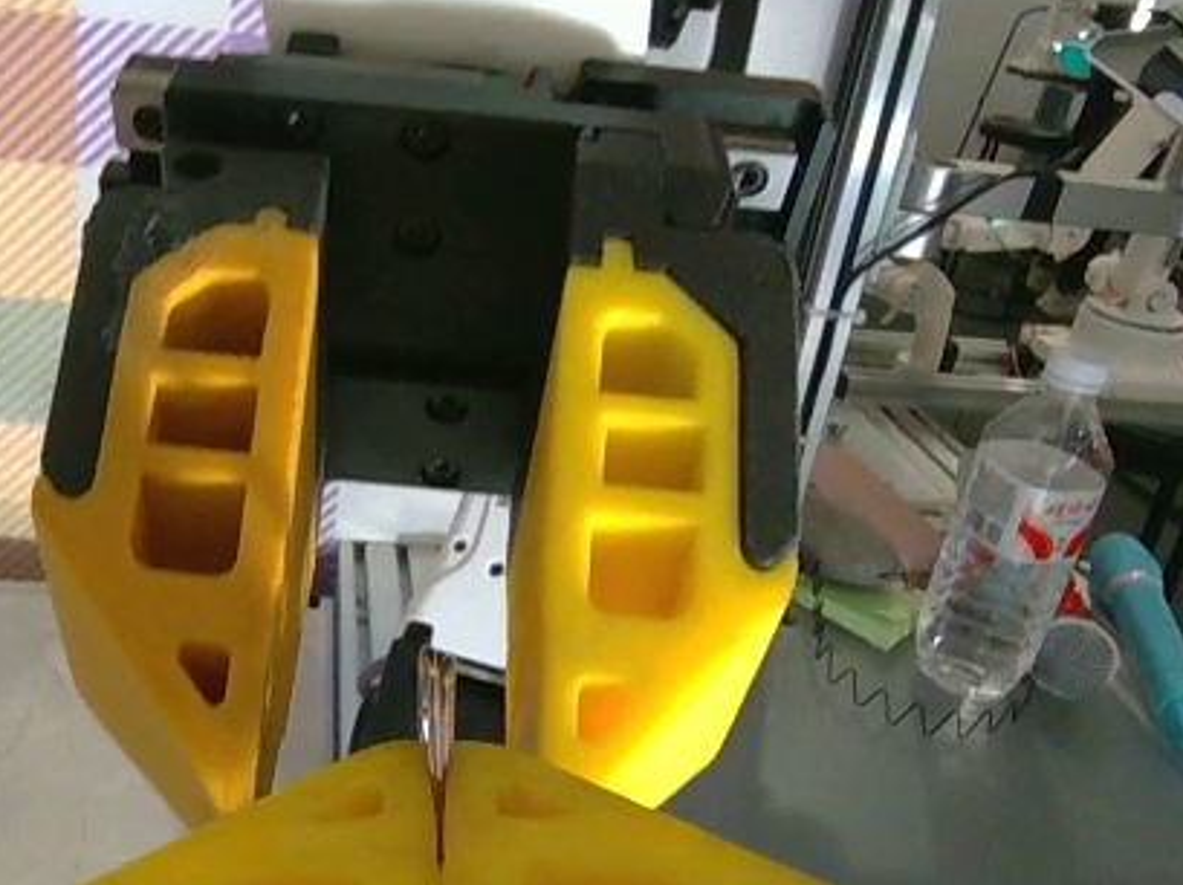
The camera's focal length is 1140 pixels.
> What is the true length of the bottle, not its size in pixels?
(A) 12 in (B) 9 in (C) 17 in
B
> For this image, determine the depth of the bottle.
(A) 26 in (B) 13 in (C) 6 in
A
